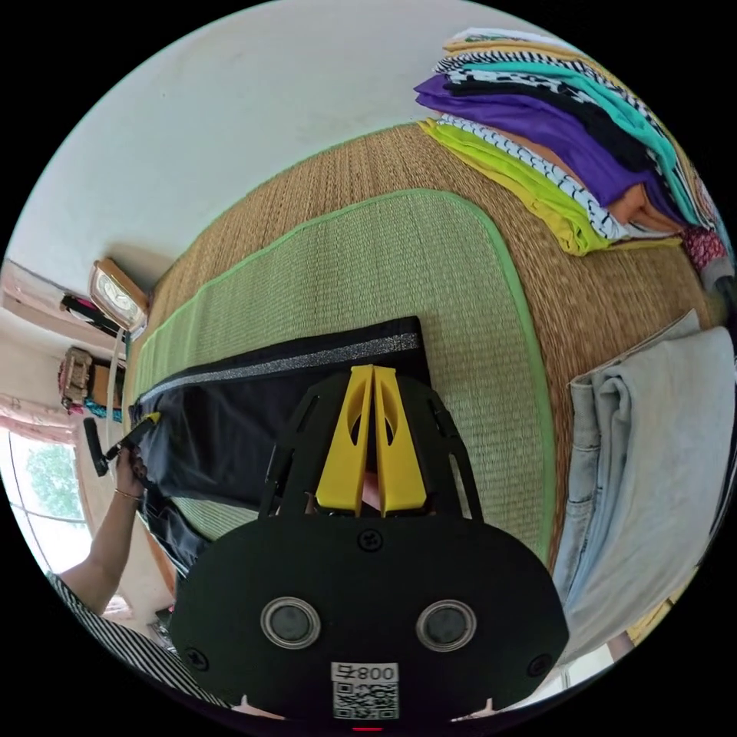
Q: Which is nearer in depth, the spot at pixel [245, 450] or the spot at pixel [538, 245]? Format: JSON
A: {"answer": "spot at pixel [538, 245]"}
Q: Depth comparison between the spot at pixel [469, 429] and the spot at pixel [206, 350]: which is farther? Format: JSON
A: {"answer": "spot at pixel [206, 350]"}
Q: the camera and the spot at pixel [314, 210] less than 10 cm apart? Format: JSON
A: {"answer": false}
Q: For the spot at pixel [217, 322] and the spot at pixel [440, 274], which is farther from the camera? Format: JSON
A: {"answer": "spot at pixel [217, 322]"}
